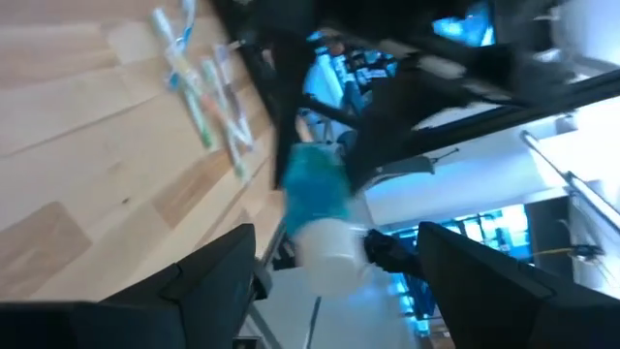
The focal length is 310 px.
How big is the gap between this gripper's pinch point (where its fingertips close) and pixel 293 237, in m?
0.024

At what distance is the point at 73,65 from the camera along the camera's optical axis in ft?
0.953

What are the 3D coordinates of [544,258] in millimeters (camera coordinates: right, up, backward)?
(3515, -1217, -4684)

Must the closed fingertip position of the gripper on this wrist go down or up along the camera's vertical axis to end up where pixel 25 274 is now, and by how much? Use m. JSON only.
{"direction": "down", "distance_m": 0.049}

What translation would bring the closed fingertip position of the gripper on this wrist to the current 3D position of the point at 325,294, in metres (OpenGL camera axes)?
(-0.005, -0.022, -0.002)

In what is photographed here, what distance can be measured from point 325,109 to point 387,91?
0.479 meters

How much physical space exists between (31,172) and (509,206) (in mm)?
5317

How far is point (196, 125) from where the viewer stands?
430 mm

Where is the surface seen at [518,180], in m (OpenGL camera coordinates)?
(2.826, -0.043, -4.253)

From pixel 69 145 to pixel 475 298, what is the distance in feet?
1.050

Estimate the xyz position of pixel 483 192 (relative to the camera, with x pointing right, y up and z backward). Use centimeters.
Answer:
(243.6, -20.9, -442.3)

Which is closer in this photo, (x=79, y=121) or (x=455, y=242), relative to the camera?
(x=455, y=242)

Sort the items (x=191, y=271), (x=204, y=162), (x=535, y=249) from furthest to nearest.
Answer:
1. (x=535, y=249)
2. (x=204, y=162)
3. (x=191, y=271)

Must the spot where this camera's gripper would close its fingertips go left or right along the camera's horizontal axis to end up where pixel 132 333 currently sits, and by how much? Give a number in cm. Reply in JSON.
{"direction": "left", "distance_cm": 3.5}

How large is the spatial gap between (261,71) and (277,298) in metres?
1.766

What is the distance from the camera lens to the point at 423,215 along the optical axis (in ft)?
15.762

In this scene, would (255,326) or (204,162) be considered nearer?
(204,162)

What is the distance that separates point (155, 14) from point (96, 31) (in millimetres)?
97

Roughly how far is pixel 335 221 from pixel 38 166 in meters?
0.256

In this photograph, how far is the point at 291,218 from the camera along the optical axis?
129 mm

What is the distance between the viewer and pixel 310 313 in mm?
2416

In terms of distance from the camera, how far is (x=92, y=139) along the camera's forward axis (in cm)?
28.9

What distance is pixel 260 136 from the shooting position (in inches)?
23.40

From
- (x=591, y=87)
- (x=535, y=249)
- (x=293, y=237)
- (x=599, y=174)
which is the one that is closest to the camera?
(x=293, y=237)

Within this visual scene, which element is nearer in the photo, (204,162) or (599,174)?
(204,162)

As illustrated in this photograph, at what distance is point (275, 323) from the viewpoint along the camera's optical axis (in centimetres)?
196.3

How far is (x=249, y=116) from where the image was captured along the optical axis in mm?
574
